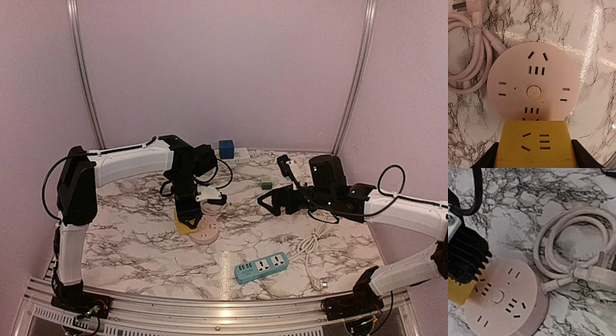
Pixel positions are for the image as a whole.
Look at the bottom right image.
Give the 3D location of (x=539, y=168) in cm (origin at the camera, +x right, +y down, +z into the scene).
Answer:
(1.1, -14.0, 45.6)

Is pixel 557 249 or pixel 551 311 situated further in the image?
pixel 557 249

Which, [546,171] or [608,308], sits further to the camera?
[546,171]

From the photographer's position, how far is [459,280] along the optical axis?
0.19 meters

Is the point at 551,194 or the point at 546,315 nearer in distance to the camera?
the point at 546,315

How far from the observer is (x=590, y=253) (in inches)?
12.74

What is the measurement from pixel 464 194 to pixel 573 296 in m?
0.32

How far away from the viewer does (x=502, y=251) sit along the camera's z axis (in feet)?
1.29

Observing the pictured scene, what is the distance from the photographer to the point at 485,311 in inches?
12.35

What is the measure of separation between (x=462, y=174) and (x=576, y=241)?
343mm

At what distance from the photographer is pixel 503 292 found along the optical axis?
316mm

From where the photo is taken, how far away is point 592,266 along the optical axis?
276 mm

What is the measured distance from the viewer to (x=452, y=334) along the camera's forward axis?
35.8 centimetres

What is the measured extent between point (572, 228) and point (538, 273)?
2.89 inches

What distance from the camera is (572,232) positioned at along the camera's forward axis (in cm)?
35.3

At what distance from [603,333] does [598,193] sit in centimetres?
19.2

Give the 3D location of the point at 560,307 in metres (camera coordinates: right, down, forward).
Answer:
(0.031, 0.062, 0.306)

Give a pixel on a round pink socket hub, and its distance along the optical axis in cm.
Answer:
(503,304), 30.7 cm
